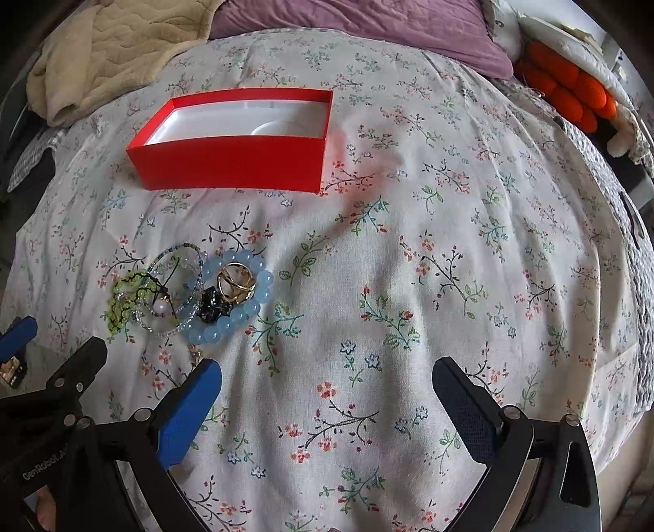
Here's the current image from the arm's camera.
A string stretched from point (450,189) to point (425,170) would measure 0.03 metres.
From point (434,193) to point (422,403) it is 0.18 metres.
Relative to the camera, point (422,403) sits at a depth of 0.14 metres.
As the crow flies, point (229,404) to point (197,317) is 0.06 metres.
